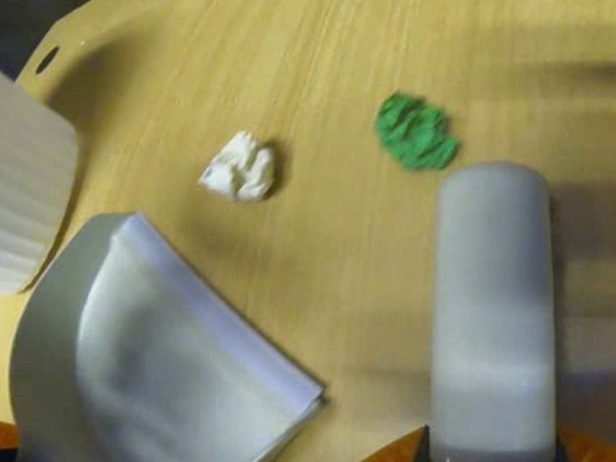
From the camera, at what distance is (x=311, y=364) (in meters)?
0.21

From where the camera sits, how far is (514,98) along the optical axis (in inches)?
8.10

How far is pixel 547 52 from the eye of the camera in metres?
0.21

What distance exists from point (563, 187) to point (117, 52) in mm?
456

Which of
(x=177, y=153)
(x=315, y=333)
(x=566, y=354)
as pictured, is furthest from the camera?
(x=177, y=153)

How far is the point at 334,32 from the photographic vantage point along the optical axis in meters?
0.28

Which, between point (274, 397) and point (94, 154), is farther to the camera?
point (94, 154)

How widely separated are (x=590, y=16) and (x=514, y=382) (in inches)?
9.11

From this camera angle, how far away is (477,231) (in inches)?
5.43

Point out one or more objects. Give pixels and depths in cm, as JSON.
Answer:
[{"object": "dustpan", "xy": [146, 382], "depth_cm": 26.2}, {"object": "white ball", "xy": [241, 169], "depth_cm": 24.7}, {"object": "green ball", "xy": [415, 131], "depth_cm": 22.1}]

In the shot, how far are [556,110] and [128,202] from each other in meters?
0.28

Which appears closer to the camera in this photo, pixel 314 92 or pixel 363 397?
pixel 363 397

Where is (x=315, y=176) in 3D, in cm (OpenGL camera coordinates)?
(0.4, 3.3, -24.5)

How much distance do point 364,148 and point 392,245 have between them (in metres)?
0.06

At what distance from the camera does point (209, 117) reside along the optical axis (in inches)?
12.07

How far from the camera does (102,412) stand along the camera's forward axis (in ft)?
0.90

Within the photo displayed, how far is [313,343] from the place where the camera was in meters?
0.21

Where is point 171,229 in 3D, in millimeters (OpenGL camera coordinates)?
(-88, 1, -287)
